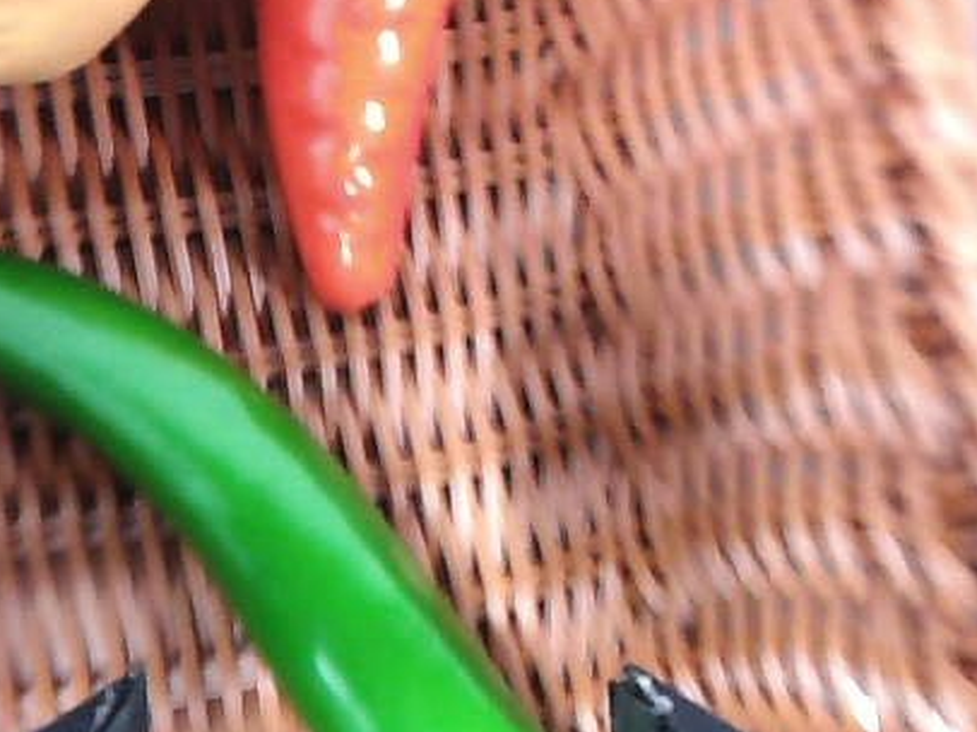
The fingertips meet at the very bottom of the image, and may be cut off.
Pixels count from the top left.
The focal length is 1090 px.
| Euclidean distance to the pepper @ [297, 605] from fingertips | 1.8 centimetres |
